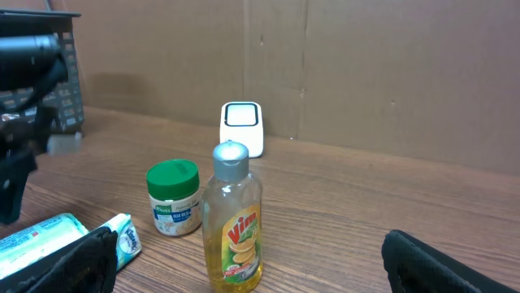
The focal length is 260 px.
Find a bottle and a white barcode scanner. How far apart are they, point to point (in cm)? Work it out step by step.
Bottle: pixel (231, 196), depth: about 22.8 cm
White barcode scanner: pixel (240, 117), depth: about 57.3 cm
Gap in the image plane: about 10.5 cm
Depth gap = 57.3 - 22.8 = 34.5 cm
Total distance = sqrt(gap in the image plane^2 + depth gap^2) = sqrt(10.5^2 + 34.5^2) = 36.1 cm
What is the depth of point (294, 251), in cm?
33.1
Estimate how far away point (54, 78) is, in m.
0.28
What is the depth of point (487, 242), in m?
0.34
